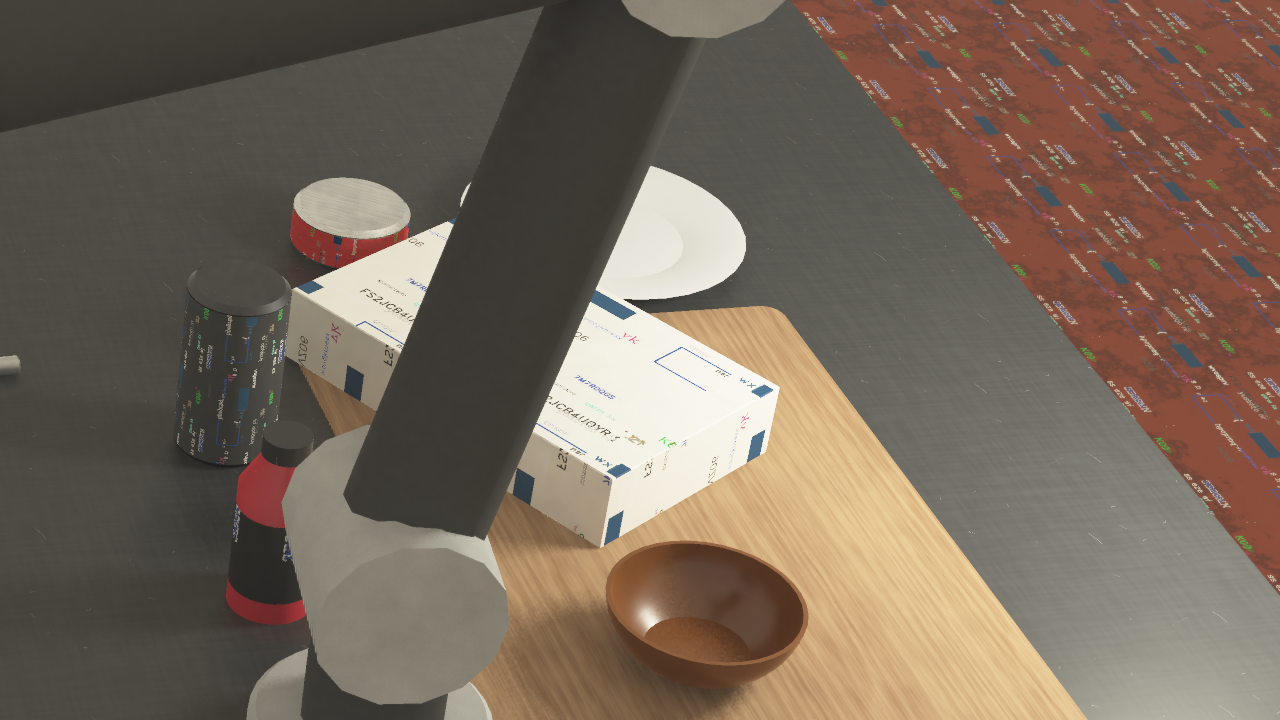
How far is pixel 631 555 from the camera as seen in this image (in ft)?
6.146

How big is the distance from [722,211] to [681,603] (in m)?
0.509

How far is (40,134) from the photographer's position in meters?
2.293

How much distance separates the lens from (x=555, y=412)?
1.975m

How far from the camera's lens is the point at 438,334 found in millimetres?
1566

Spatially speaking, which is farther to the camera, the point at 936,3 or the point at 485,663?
the point at 936,3

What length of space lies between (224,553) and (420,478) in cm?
32.7

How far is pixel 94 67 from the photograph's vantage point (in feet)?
4.473

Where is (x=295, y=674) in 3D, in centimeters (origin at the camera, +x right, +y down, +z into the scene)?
(-19.7, 18.0, 173.7)

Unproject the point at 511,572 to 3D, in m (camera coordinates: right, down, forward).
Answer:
(-0.081, 0.134, 1.911)

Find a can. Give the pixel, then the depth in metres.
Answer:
(346, 221), 2.184 metres

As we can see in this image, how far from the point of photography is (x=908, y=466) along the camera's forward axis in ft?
6.860

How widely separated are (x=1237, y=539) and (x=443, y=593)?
2.001 metres

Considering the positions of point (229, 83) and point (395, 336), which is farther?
point (229, 83)

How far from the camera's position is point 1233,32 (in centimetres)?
466.0

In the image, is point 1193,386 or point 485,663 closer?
point 485,663

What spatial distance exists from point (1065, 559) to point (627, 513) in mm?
301

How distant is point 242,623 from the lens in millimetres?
1826

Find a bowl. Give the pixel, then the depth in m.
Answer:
(705, 613), 1.895 m
